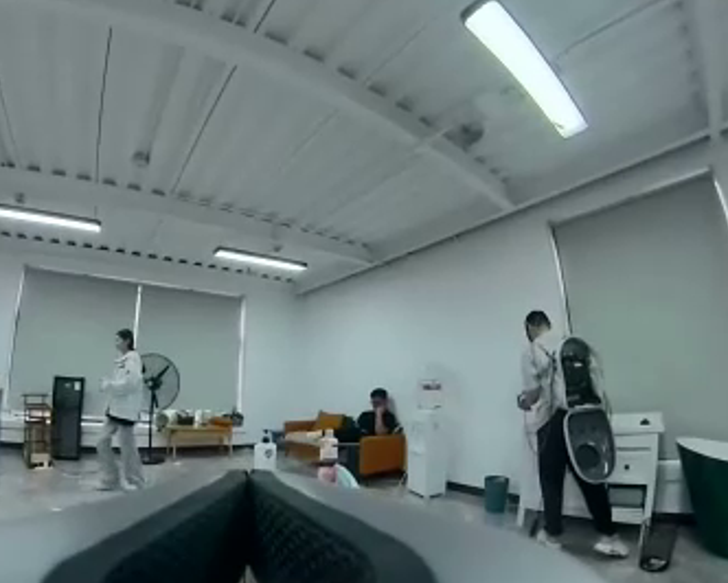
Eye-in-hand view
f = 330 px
[request] In the actual world, the spot at pixel (x=404, y=316) is how far from the spot at pixel (x=189, y=336)? I need it in centimeters.
[reply] Somewhere around 310 centimetres.
[request] Determine whether the spot at pixel (x=73, y=150) is located at a distance greater than 110 centimetres from the camera.
[reply] yes
[request] Between the spot at pixel (x=73, y=150) and the spot at pixel (x=71, y=108), what's the distance? I need it in centimeters.
[reply] ~49 centimetres
